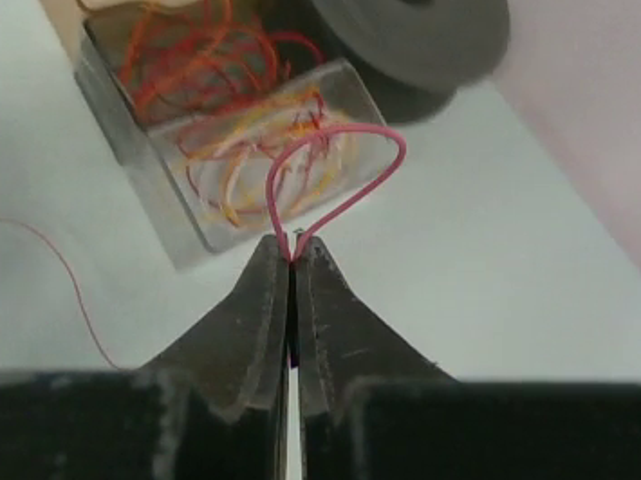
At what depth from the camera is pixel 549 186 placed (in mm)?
628

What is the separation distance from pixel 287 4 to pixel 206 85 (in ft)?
0.31

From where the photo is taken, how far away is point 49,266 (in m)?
0.42

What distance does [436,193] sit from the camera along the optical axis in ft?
1.86

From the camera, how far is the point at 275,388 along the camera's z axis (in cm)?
7.6

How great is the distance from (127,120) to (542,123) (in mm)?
389

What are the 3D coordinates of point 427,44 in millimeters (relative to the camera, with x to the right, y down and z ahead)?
(80, -147, 519)

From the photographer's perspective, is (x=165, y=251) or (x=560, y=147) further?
(x=560, y=147)

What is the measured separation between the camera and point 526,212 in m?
0.61

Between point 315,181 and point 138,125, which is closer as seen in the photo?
point 138,125

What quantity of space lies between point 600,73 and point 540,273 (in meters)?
0.17

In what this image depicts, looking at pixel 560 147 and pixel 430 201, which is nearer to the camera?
pixel 430 201

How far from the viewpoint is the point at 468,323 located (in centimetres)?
54.2

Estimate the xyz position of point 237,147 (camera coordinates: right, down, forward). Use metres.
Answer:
(-0.055, -0.062, 0.466)

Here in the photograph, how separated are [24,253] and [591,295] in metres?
0.45

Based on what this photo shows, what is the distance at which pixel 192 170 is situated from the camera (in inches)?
18.18

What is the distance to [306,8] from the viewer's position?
48.9 centimetres
